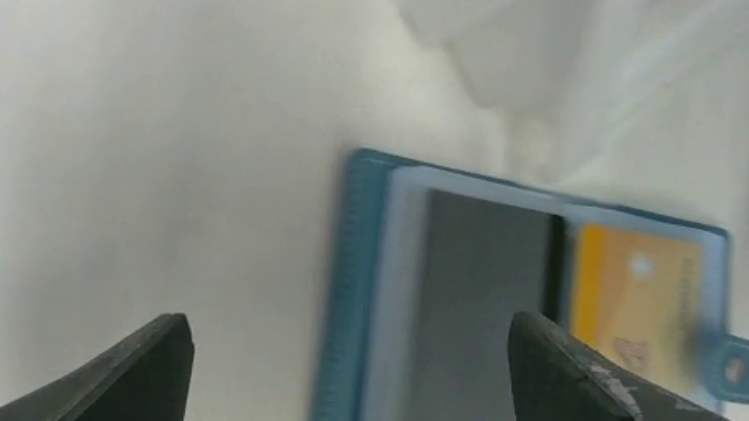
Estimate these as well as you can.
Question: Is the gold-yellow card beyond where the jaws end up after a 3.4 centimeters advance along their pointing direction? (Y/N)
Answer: Y.

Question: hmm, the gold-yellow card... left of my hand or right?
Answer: Right.

